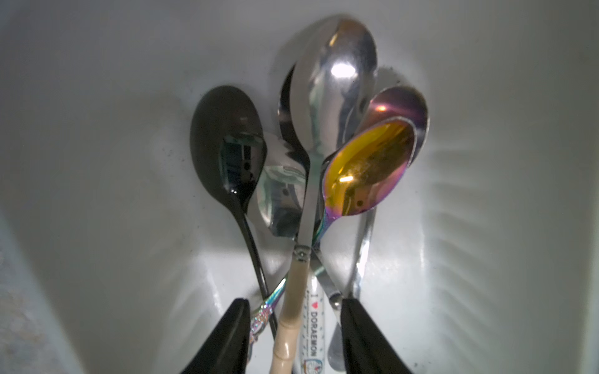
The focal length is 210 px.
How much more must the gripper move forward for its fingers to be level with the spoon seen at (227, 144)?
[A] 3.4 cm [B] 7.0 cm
A
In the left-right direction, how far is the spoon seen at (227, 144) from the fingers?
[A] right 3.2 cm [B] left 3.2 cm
B
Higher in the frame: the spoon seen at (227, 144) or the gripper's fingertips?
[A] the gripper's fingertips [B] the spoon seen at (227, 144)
B
